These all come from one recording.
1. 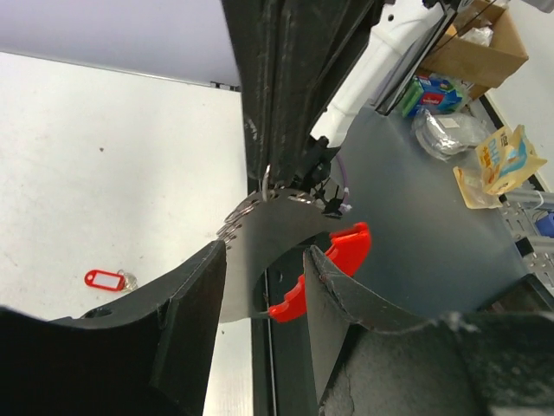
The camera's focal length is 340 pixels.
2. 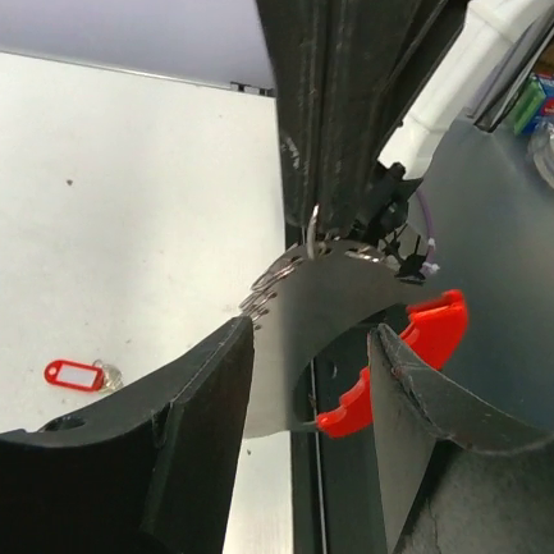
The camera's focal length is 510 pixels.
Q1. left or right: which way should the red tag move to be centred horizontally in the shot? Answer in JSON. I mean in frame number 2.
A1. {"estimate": "right"}

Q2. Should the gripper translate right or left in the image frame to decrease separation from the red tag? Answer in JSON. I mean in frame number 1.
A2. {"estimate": "left"}

